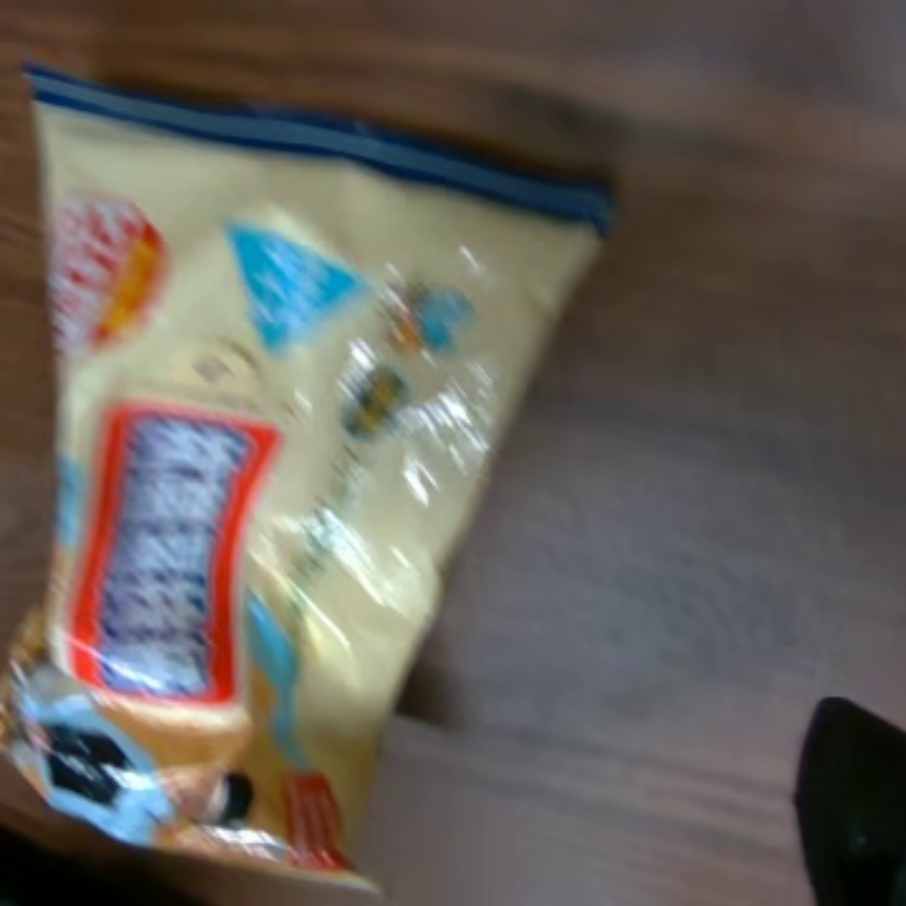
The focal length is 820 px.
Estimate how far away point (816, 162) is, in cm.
15.6
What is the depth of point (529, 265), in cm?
17.7
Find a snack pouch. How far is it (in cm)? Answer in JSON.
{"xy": [310, 275], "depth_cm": 17.1}
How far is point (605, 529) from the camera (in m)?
0.21
